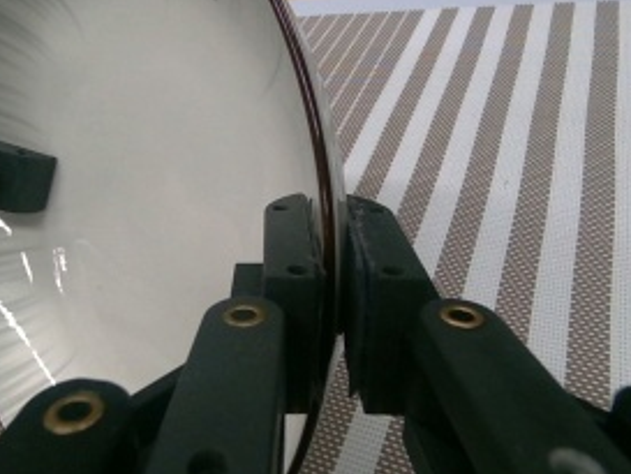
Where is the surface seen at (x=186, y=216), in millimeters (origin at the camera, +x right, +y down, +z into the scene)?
(-42, -7, 160)

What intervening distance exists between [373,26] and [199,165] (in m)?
0.233

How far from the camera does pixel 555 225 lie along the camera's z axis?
0.630ft

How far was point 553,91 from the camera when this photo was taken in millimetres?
249

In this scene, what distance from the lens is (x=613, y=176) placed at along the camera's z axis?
203 millimetres

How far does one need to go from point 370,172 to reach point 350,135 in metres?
0.033

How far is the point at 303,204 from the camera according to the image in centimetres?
10.5

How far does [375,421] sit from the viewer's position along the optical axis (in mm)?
154

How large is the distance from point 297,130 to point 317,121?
0.034 metres

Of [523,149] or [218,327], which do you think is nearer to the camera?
[218,327]

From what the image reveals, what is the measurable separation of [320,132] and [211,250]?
0.264 ft

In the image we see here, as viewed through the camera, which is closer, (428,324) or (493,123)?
(428,324)

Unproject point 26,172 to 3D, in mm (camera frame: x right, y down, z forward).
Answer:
(-101, -23, 168)

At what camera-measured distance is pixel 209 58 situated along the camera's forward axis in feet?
0.436

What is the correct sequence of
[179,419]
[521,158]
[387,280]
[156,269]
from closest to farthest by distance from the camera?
[179,419] → [387,280] → [156,269] → [521,158]

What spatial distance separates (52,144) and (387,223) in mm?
141

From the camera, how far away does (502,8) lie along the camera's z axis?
1.043 ft

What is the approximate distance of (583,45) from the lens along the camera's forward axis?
0.271m

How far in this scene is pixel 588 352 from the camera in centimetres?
15.6

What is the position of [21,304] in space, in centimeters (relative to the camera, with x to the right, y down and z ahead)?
(-10.9, 2.5, 17.9)

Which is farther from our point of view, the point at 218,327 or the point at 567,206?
the point at 567,206

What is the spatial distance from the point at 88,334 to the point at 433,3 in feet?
0.999

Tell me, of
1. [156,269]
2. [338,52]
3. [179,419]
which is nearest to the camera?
[179,419]
